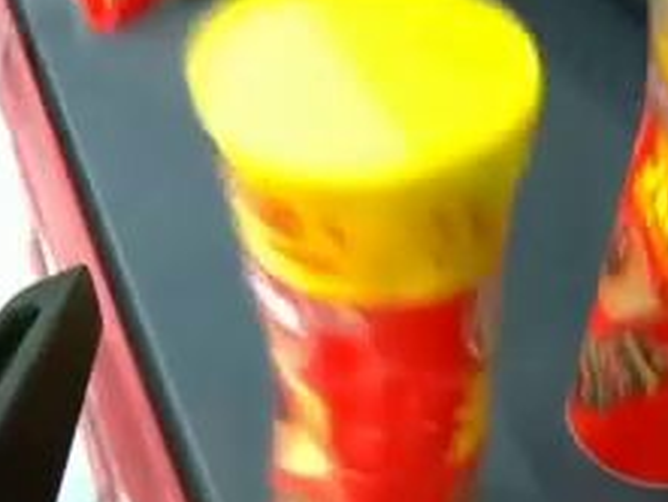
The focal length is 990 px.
Query: What depth would a depth sensor at the camera report for point <306, 101>? Measure in millimeters.
Result: 212
Query: Tell me how far into the scene point <618, 403> sits, measured from the camera. Measure in millimeters.
Result: 349
Query: What's the front-to-back distance from point <327, 440> to point <621, 440>, relative to the camera? Measure in millimeters.
Result: 95
Query: Depth estimate for point <246, 155>, please. Measure in millimeters.
Result: 206
Query: Q: distance between point <340, 246> and point <618, 403>? Measure in millimeters.
Result: 181
Query: Determine whether point <479, 306> is located at a distance greater than 400 mm from the camera.
Result: no
